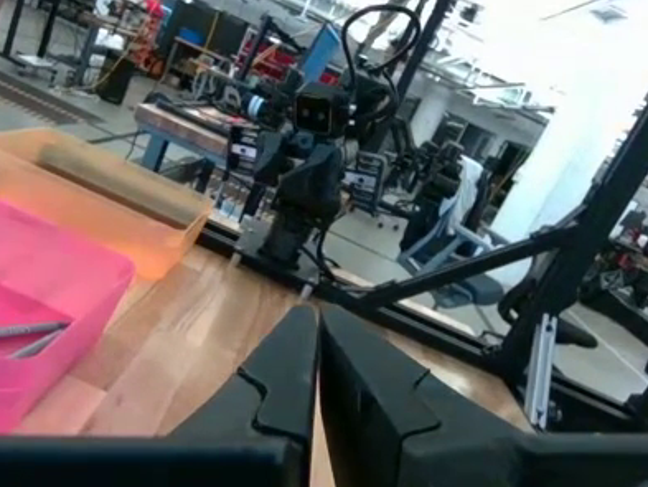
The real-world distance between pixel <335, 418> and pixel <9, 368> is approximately 25 cm.
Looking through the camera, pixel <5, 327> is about 38 cm away.
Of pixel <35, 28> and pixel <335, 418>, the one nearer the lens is pixel <335, 418>.
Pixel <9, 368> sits 27 cm from the camera.
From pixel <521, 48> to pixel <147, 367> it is 501 cm.
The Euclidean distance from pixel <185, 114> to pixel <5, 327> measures 172 cm.
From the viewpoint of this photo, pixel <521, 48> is 474 cm away.
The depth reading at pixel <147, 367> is 43 cm.
